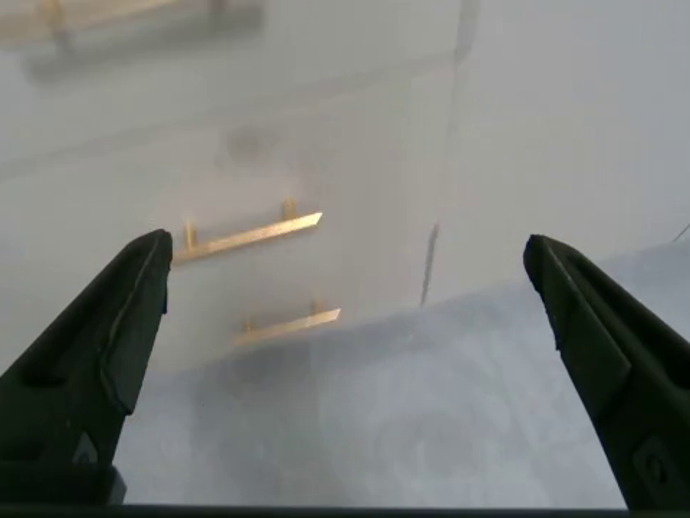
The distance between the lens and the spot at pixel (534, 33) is 37.6 cm.
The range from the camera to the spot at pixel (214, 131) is 36.2 cm.
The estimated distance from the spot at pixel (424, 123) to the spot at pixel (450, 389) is 49.6 cm.
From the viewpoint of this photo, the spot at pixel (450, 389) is 77.5 cm away.
